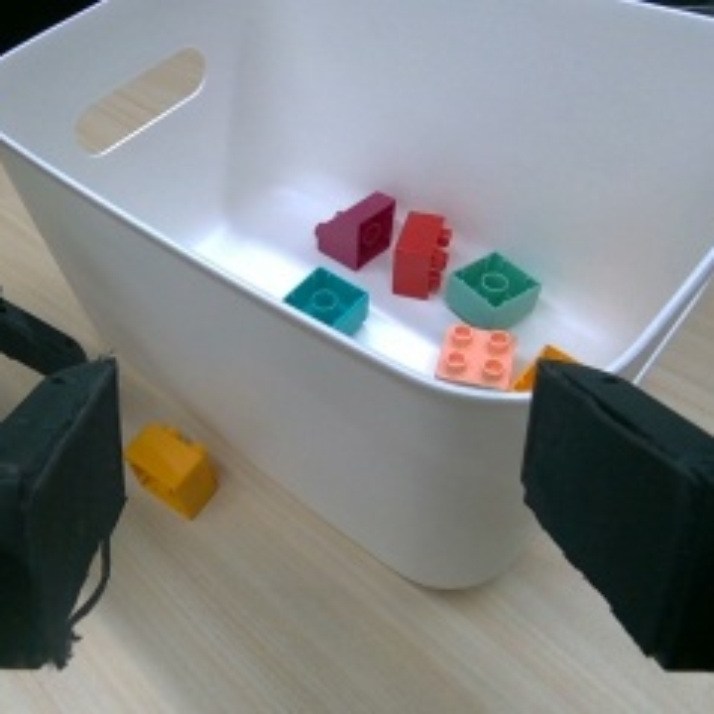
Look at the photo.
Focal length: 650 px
Need depth of the red brick at (x=417, y=254) from the camera. (in inches) Answer: 12.6
What is the real-world size of the red brick at (x=417, y=254) at its longest in inches? Answer: 1.7
Can I get the width of the maroon brick at (x=355, y=227) in inches? Answer: 1.6
Before I do anything, I need to know how wide the red brick at (x=417, y=254) is. (in inches) Answer: 1.1
Give an estimate of the distance between the maroon brick at (x=355, y=227) and the green brick at (x=492, y=287). (in inches) Answer: 3.0
